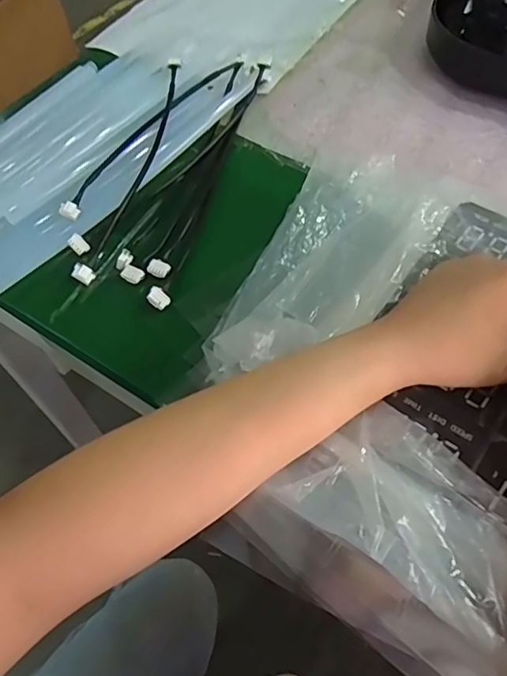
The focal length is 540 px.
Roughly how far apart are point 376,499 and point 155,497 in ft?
0.370

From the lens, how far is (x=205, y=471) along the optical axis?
273mm

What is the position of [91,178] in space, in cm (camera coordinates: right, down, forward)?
(-13.1, -12.8, 43.3)

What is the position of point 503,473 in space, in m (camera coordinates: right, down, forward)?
(0.137, 0.074, 0.294)

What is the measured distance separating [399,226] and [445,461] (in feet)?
0.567

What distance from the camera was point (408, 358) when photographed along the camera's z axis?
28.9 cm

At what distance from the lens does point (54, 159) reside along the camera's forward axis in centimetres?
43.0

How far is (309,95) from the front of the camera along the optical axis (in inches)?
18.70

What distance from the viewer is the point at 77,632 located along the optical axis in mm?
576

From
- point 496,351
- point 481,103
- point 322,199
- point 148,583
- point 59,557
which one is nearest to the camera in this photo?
point 59,557

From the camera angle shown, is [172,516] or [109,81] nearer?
[172,516]

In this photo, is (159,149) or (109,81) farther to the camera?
(109,81)

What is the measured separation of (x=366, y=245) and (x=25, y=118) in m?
0.310

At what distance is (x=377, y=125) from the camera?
0.444 m

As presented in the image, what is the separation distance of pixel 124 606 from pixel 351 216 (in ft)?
1.609

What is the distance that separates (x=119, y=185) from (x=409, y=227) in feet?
0.752

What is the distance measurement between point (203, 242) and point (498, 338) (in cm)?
22.0

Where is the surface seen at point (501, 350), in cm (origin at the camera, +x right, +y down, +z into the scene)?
(13.2, 0.7, 28.5)

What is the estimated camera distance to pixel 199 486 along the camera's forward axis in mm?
274

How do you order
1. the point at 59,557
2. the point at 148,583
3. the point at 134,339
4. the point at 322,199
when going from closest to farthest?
the point at 59,557 < the point at 134,339 < the point at 322,199 < the point at 148,583

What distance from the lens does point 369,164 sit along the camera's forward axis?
16.12 inches

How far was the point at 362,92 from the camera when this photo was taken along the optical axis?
1.532ft

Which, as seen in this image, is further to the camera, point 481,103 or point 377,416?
point 481,103
